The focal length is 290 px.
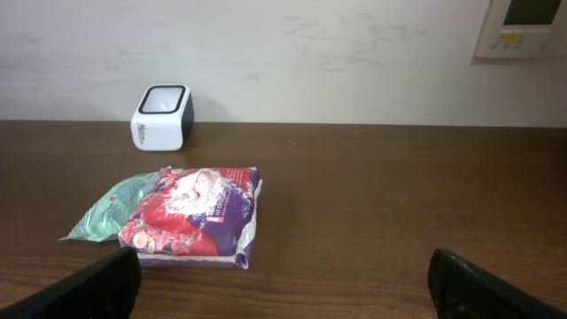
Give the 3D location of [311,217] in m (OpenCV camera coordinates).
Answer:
(0.039, 0.075, 0.366)

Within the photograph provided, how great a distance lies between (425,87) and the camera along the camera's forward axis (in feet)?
1.923

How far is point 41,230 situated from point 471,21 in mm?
749

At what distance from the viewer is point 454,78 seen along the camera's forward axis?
0.575 metres

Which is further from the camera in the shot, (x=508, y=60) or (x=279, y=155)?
(x=508, y=60)

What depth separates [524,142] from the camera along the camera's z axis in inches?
21.63

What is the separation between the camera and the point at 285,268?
29.8cm

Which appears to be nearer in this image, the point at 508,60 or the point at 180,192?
the point at 180,192

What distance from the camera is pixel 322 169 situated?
0.467m

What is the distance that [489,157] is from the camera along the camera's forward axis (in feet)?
1.644

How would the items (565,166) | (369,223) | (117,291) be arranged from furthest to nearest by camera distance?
(565,166) > (369,223) > (117,291)

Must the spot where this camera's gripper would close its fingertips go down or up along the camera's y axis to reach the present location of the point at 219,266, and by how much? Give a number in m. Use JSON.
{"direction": "down", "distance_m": 0.077}

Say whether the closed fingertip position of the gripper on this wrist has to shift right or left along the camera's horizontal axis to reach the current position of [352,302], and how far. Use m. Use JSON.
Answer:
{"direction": "right", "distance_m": 0.066}

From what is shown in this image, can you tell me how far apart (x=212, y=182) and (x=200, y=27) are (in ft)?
1.215

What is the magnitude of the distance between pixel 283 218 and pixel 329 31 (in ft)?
1.225

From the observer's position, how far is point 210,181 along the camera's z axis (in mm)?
321

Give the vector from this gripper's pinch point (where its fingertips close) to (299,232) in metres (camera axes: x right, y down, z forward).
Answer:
(0.023, 0.053, 0.248)

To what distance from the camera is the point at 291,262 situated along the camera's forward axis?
1.000ft

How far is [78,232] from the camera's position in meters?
0.310

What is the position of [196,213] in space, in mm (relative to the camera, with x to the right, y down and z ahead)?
(-83, 54, 282)

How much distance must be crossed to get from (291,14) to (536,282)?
20.40 inches

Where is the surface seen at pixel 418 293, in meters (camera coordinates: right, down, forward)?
(0.131, 0.129, 0.272)

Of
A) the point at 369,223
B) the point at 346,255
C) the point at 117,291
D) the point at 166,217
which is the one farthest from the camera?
the point at 369,223

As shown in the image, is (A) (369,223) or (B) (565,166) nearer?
(A) (369,223)

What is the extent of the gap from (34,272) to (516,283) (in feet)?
1.602

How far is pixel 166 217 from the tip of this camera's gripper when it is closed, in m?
0.216

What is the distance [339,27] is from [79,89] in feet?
1.860
